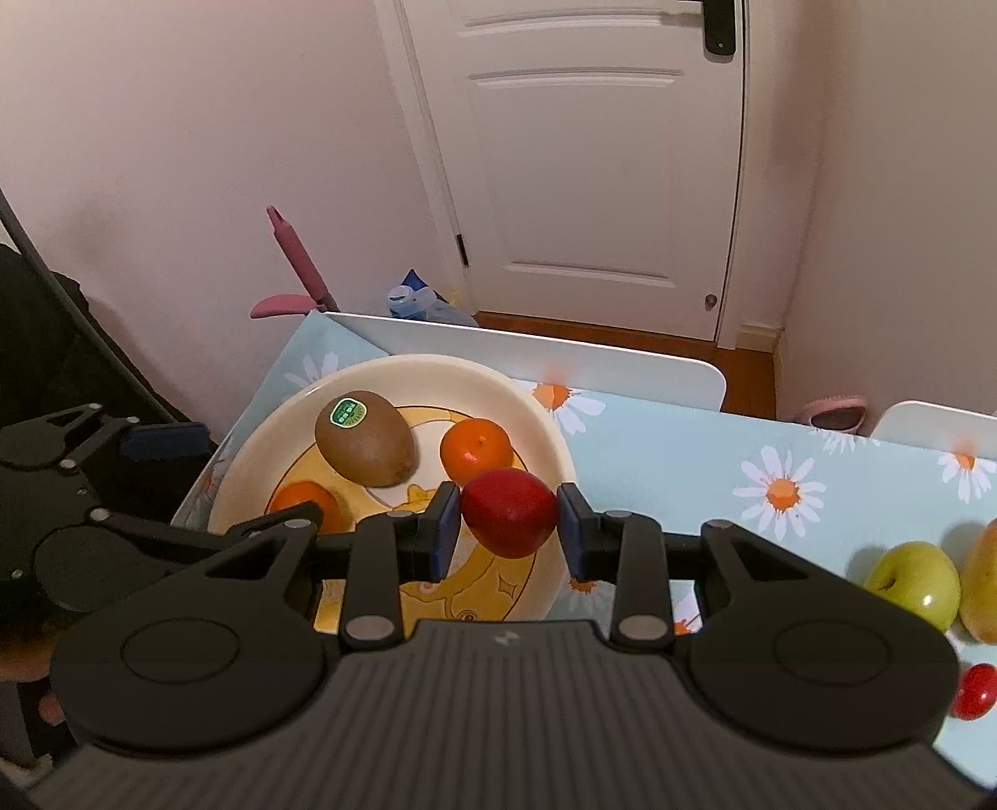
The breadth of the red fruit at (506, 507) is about 27mm.
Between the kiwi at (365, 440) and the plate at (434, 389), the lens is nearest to the kiwi.
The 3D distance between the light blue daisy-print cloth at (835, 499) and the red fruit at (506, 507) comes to 197mm.
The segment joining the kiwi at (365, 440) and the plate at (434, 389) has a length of 58mm.
